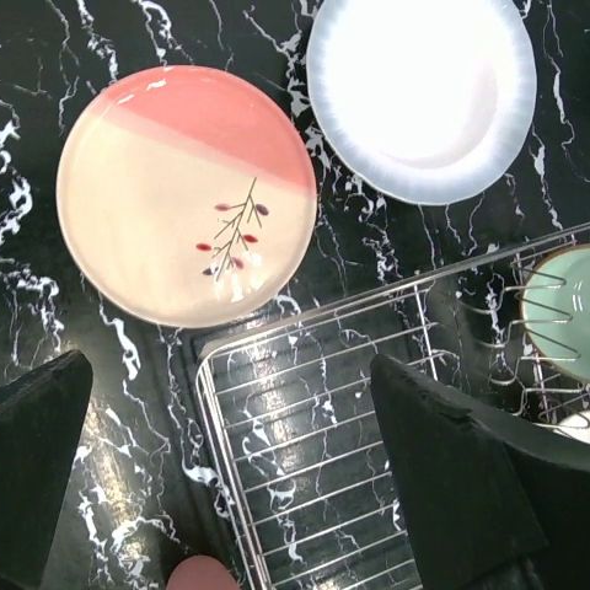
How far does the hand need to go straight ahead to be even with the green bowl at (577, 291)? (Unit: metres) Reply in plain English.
The remaining forward travel before the fingers are even with the green bowl at (577, 291) is 0.182 metres.
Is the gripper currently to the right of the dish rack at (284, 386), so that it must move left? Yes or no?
No.
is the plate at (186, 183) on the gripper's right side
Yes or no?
No.
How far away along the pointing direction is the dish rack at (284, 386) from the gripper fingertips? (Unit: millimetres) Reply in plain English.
Looking down the gripper's axis, the fingertips are behind the dish rack at (284, 386) by 136 millimetres.
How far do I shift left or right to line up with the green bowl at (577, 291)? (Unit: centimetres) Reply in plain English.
The lateral shift required before the jaws line up with the green bowl at (577, 291) is 28.4 centimetres right.
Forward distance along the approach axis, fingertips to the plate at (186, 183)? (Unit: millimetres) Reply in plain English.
The approach-axis offset between the TCP and the plate at (186, 183) is 243 millimetres.
